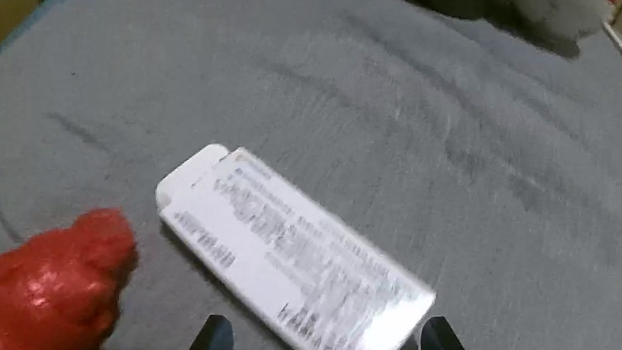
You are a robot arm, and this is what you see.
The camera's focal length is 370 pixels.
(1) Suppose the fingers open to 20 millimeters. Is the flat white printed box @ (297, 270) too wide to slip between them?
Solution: yes
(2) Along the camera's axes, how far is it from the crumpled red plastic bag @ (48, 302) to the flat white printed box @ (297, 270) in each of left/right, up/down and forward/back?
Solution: 74 millimeters to the right; 8 millimeters up; 41 millimeters forward
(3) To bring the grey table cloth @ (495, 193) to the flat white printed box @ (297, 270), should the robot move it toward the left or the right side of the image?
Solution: left
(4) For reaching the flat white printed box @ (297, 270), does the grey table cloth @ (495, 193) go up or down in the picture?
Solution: down
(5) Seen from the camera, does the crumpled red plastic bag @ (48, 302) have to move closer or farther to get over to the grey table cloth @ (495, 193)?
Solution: farther
